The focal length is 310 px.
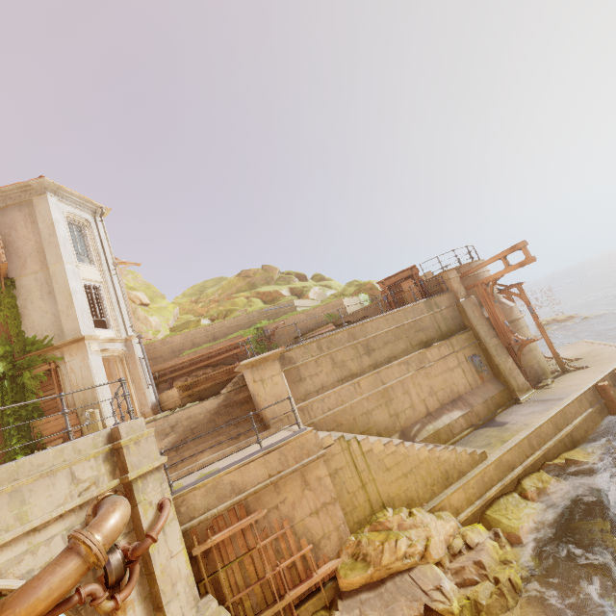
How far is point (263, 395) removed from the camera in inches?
416

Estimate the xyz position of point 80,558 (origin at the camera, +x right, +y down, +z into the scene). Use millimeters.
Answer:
(-3401, 3746, 4602)

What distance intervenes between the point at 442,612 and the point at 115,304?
1836 cm

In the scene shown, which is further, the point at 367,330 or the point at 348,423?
the point at 367,330

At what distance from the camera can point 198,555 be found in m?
6.69

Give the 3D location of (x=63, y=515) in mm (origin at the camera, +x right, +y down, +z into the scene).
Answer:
(-4222, 3575, 5309)

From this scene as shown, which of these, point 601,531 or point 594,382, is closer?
point 601,531

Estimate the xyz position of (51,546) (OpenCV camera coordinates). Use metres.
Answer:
(-4.21, 3.91, 5.05)

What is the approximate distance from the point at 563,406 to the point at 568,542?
500cm

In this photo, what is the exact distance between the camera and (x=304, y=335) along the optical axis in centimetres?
1956

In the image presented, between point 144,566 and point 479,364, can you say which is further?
point 479,364

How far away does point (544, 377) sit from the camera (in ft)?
51.2

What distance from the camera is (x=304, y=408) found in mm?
11352

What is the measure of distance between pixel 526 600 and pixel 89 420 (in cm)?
1554

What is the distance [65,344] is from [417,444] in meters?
15.2

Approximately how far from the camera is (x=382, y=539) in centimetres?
788

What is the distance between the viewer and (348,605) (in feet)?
23.1

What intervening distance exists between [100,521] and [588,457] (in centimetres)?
1449

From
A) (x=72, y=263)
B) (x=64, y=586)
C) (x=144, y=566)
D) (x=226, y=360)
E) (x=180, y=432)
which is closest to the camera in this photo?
(x=64, y=586)

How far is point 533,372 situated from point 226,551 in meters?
15.8

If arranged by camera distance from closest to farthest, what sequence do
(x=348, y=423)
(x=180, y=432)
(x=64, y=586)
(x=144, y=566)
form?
(x=64, y=586)
(x=144, y=566)
(x=180, y=432)
(x=348, y=423)

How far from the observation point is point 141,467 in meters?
6.37

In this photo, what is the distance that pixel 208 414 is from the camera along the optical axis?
11570mm
